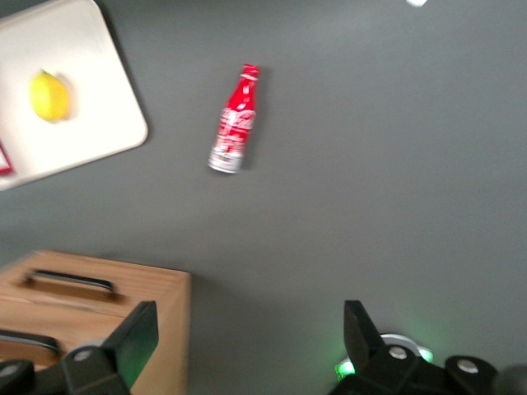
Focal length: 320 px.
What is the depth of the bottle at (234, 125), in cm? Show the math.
Real size: about 18.7 cm
Opposite edges: (222, 170), (252, 65)
Size in the image = sqrt((252 - 222)^2 + (170 - 65)^2) = 109 px
Depth = focal length * real size / size in the image = 320 * 18.7 / 109 = 54.9 cm
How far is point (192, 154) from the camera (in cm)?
59.9
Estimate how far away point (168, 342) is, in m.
0.573
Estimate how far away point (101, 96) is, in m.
0.574
